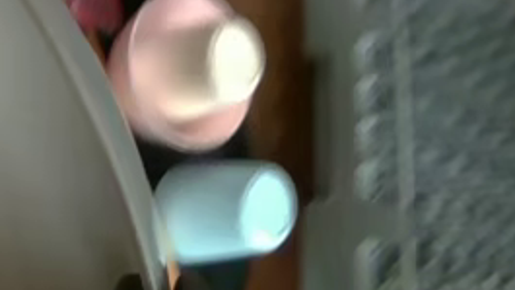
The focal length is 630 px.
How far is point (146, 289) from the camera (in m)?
0.086
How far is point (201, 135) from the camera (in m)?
0.466
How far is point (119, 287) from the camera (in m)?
0.088
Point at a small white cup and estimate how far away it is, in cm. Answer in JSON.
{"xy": [226, 201], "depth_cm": 43.5}
